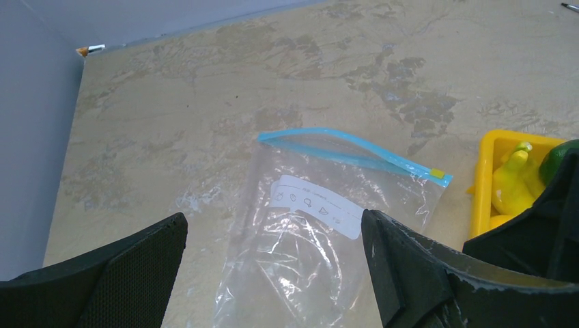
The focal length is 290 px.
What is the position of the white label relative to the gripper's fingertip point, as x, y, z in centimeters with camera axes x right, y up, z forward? (1.1, -1.4, 24.7)
